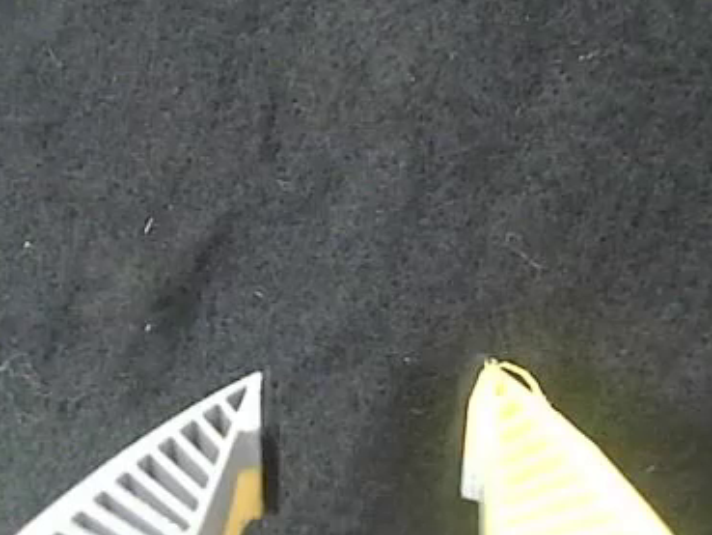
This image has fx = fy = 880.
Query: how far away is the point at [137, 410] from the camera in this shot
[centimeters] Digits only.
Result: 15.1
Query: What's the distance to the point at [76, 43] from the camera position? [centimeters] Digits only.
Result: 16.8
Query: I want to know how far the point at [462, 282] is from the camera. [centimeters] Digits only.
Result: 14.5
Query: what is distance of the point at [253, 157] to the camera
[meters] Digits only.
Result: 0.156
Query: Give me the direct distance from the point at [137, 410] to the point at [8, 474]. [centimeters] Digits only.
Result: 2.7
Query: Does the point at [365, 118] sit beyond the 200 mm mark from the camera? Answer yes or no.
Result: no
